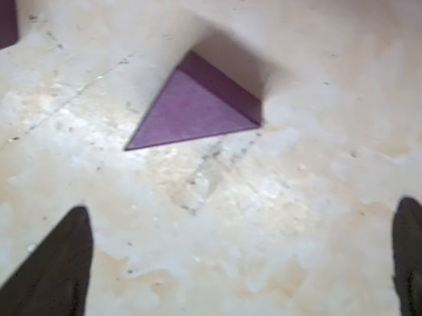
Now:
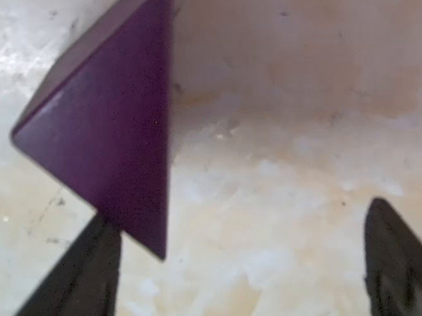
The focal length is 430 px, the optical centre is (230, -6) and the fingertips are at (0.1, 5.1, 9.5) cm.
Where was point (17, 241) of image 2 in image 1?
[165, 203]
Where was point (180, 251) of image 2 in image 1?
[257, 229]
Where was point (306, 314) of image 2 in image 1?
[337, 297]
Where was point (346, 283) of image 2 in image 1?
[365, 277]
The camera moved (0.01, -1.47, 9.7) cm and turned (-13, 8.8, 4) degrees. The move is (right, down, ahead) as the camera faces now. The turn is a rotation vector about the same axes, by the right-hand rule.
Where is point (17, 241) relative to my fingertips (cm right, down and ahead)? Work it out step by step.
In image 1: (165, 203)
Lens distortion: small
Without the rotation = (165, 203) rotated by (13, -8.8, -4) degrees = (114, 103)
Parallax in y = 103 - 241 = -138 px
Pixels from centre = 103 - (-6) = 109 px
Depth = (focal length * move down - pixels from centre * move ahead) / parallax = (430 * (-1.47) - 109 * 9.7) / (-138) = (-632.1 - 1057.3) / (-138) = -1689.4 / (-138) = 12.2 cm
Right of the camera: about -6.1 cm
Down from the camera: about 6.5 cm
From the fingertips = (right, down, depth) - fingertips = (-6.1, 6.5, 12.2) - (0.1, 5.1, 9.5) = (-6.2, 1.4, 2.7) cm
Between the fingers? no
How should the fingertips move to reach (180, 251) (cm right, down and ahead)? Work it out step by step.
In image 1: (257, 229)
Lens distortion: small
Without the rotation = (257, 229) rotated by (13, -8.8, -4) degrees = (203, 114)
Parallax in y = 114 - 251 = -137 px
Pixels from centre = 114 - (-6) = 120 px
Depth = (focal length * move down - pixels from centre * move ahead) / parallax = (430 * (-1.47) - 120 * 9.7) / (-137) = (-632.1 - 1164) / (-137) = -1796.1 / (-137) = 13.1 cm
Right of the camera: about -1.5 cm
Down from the camera: about 7.3 cm
From the fingertips = (right, down, depth) - fingertips = (-1.5, 7.3, 13.1) - (0.1, 5.1, 9.5) = (-1.6, 2.2, 3.6) cm
Between the fingers? no
